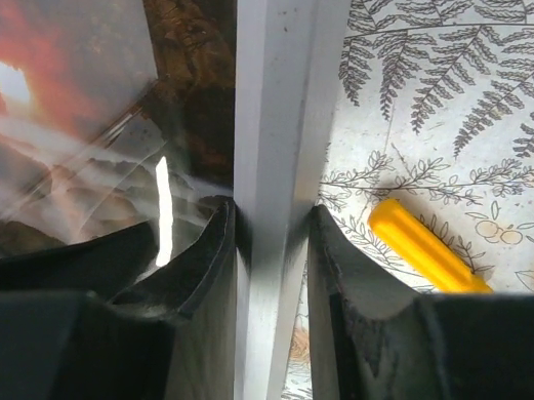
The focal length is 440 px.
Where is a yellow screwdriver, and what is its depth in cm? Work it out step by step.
Position in the image: (395, 225)
Edge pixels: (415, 269), (441, 241)
Size in pixels = √((441 - 415)² + (269 - 241)²) = 38 px
True size ≈ 1.6 cm
Depth = focal length · true size / size in pixels = 440 · 1.6 / 38 = 18.5 cm
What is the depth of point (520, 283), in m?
0.199
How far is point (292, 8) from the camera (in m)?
0.109
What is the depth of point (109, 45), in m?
0.188
